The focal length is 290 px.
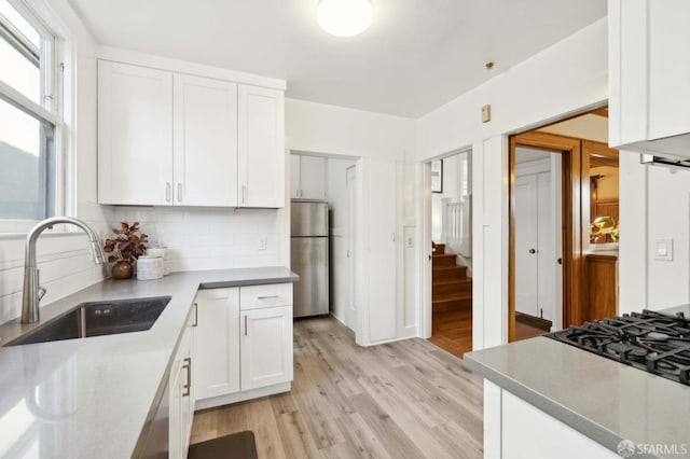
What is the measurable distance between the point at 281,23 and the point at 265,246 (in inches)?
66.9

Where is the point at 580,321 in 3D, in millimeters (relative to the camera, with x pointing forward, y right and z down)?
(3070, 2456, 961)

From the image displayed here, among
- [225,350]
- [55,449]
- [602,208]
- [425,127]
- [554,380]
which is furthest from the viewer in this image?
[602,208]

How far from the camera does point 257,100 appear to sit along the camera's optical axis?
2385 mm

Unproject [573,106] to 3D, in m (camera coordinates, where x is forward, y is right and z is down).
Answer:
(1.87, 1.45, -0.78)

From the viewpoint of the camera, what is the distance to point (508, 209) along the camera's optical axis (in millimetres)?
2387

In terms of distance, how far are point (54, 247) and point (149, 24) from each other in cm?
140

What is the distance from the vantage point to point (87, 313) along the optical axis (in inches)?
56.3

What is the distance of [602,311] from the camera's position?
3.02m

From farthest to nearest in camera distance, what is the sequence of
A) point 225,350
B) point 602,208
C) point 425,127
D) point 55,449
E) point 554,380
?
point 602,208, point 425,127, point 225,350, point 554,380, point 55,449

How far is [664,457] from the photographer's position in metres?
0.45

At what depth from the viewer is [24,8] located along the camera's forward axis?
1.38 meters

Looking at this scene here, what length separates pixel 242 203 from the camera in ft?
7.64

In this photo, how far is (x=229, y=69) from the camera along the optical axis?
230 centimetres

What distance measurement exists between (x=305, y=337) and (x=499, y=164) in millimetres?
2665

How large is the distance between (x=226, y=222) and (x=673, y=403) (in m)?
2.64

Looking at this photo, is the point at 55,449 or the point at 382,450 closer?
the point at 55,449

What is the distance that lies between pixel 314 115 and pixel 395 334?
247 centimetres

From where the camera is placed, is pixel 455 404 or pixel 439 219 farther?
pixel 439 219

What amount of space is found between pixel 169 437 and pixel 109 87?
2.20 m

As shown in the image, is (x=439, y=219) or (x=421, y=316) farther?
(x=439, y=219)

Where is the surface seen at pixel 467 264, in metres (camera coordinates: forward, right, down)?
(4.88, 2.03, 0.58)

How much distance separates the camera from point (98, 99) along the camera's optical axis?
1.98 metres
